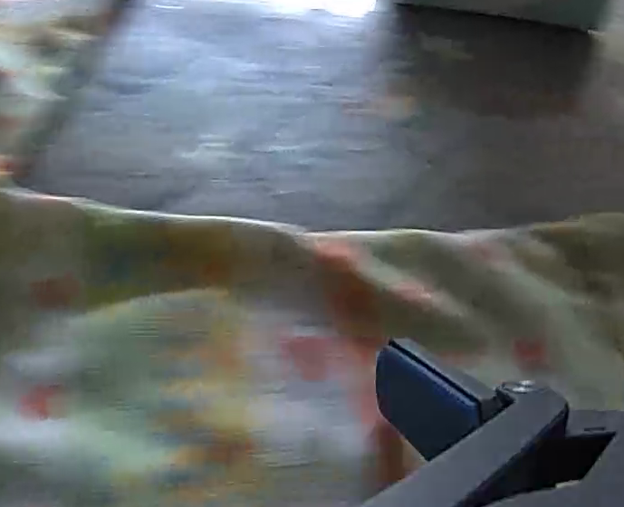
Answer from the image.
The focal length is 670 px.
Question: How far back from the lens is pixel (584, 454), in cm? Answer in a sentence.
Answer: The depth of pixel (584, 454) is 8.7 cm.

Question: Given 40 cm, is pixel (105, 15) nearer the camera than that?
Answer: Yes

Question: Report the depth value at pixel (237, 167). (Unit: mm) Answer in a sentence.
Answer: From the lens, pixel (237, 167) is about 226 mm away.

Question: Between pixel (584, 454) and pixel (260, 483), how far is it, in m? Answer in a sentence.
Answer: distance from pixel (260, 483) to pixel (584, 454) is roughly 0.085 m

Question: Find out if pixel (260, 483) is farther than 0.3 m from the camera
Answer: No

